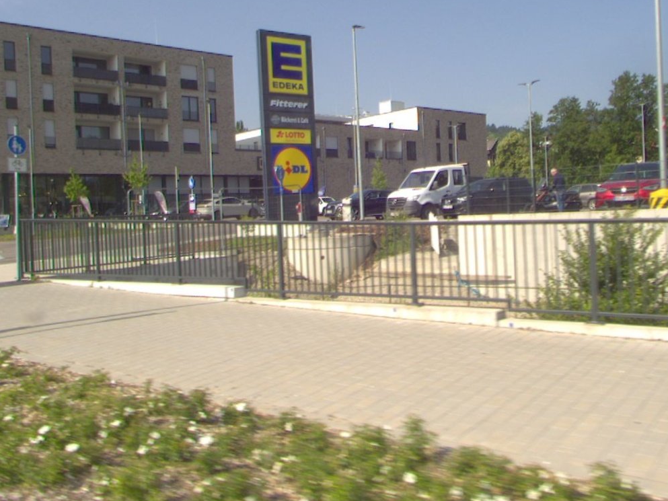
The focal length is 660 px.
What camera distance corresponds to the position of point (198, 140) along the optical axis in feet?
221

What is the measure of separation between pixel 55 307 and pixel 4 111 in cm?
5190

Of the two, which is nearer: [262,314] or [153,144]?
[262,314]

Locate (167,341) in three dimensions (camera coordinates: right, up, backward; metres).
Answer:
(-2.05, -1.07, -8.33)

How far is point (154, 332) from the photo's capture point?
8.89m

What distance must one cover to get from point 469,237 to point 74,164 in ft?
165

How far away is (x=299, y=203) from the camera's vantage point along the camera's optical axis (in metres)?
26.9

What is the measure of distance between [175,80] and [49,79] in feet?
39.1

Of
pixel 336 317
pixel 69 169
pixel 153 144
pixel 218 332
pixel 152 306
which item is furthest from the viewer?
pixel 153 144

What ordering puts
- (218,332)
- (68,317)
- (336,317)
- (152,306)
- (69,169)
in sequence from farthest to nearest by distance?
(69,169)
(152,306)
(68,317)
(336,317)
(218,332)

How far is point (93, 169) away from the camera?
200 ft

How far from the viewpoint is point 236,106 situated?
70089mm

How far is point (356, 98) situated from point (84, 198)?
3622 cm

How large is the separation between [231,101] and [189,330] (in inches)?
2503

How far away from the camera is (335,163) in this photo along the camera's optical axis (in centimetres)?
7888

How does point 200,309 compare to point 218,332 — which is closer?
point 218,332

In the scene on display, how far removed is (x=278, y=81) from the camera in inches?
1104

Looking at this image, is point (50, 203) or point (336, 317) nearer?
point (336, 317)

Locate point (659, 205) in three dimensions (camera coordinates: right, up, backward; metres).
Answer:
(7.60, 1.01, -15.02)

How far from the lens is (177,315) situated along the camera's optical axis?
9.95m

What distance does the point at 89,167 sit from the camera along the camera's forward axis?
60.6 meters

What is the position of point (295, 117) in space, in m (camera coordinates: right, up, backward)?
(-1.66, 5.58, -28.59)

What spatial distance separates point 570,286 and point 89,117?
5594 centimetres
